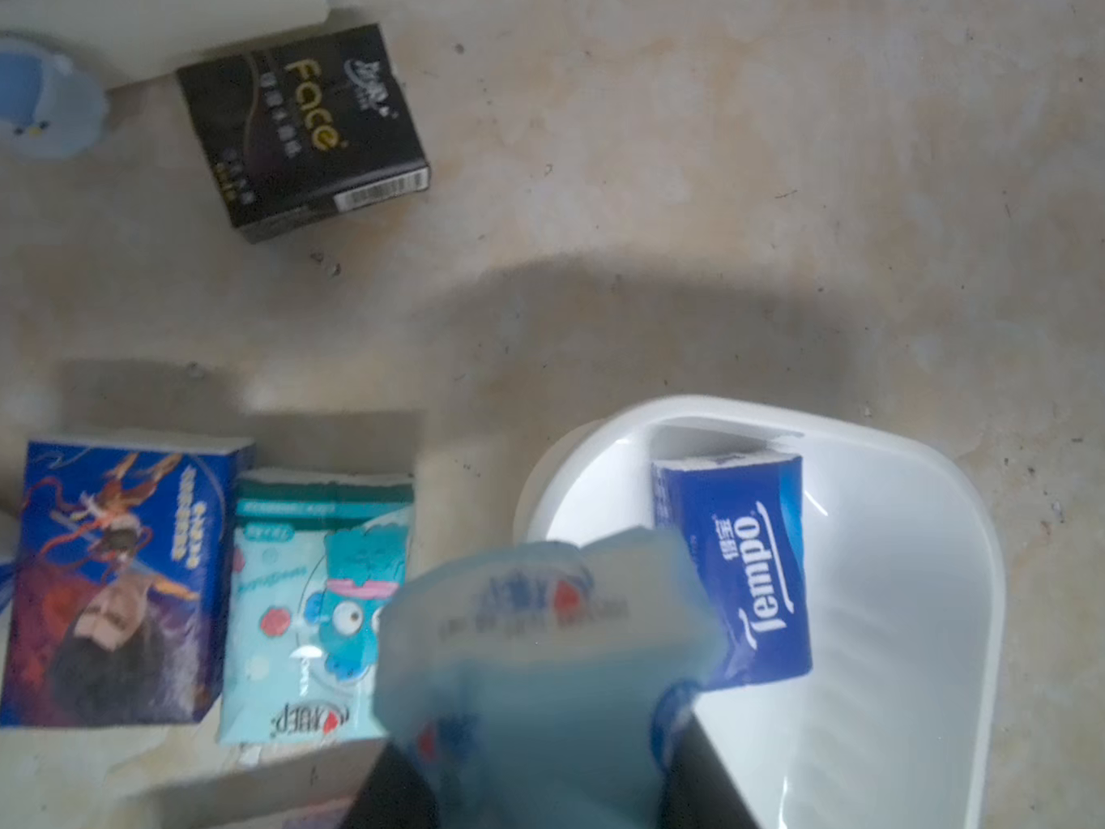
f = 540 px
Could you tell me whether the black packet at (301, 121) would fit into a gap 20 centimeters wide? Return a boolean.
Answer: true
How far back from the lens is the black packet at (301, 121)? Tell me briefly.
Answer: That's 16.6 centimeters.
